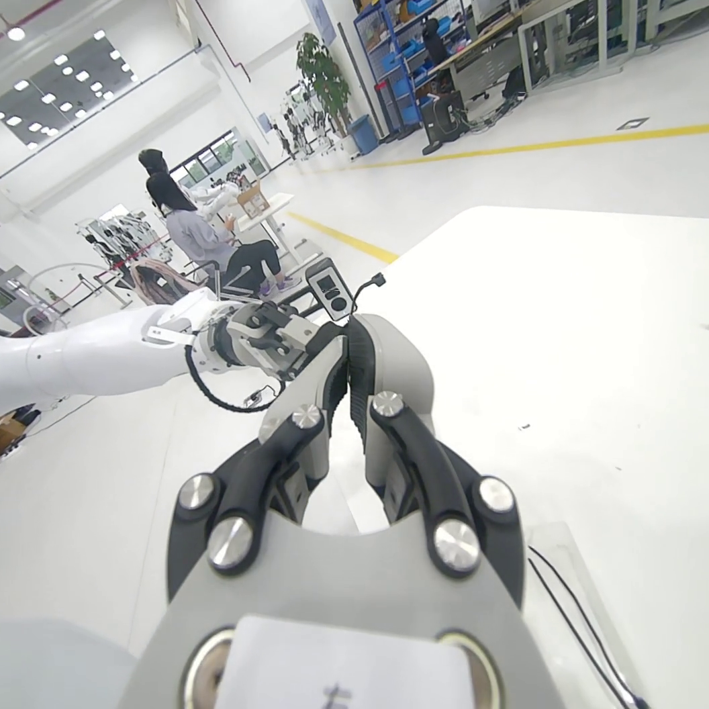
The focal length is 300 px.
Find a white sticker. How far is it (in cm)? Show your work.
Location: (282, 663)
Edges: (227, 662), (467, 662)
Apparent size = 467 - 227 = 240 px
Actual size: about 3.4 cm
Depth = focal length * actual size / apparent size = 300 * 3.4 / 240 = 4.2 cm
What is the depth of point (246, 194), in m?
2.578
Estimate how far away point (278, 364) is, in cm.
26.1
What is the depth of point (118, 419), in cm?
253.1
